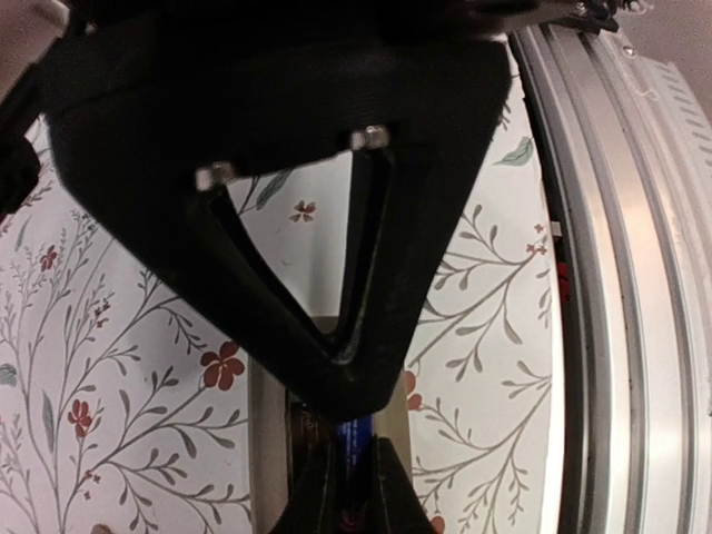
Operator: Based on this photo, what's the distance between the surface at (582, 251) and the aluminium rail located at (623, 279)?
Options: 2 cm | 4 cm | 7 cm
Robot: 2 cm
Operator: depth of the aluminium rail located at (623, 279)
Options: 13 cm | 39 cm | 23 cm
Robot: 13 cm
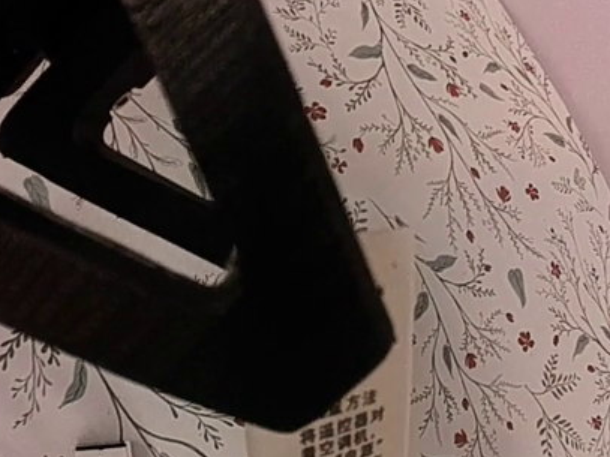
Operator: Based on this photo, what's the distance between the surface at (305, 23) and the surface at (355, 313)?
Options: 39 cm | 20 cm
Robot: 39 cm
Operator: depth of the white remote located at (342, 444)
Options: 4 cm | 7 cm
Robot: 7 cm
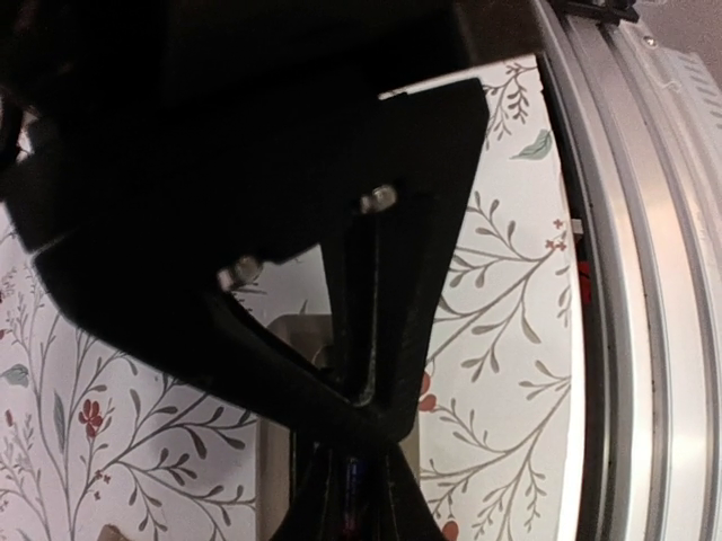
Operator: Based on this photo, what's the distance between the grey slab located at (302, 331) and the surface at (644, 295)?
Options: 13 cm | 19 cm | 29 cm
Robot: 13 cm
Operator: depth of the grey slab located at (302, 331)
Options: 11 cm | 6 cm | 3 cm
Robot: 11 cm
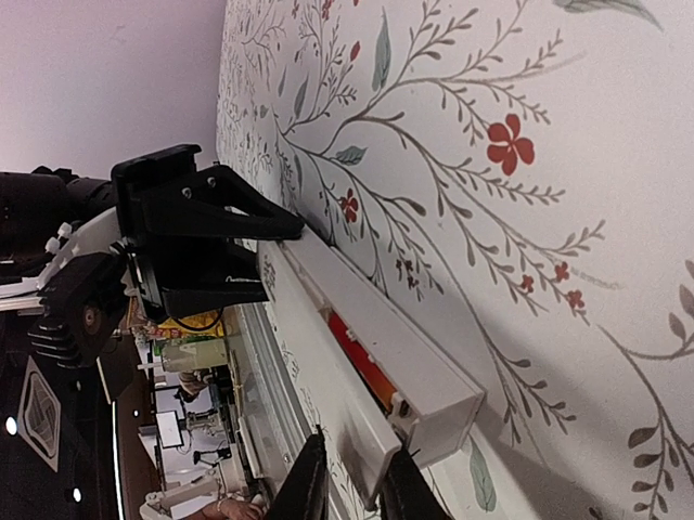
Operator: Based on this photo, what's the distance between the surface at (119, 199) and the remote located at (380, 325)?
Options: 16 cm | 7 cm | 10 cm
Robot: 16 cm
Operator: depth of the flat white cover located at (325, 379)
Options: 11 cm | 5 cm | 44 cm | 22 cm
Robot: 11 cm
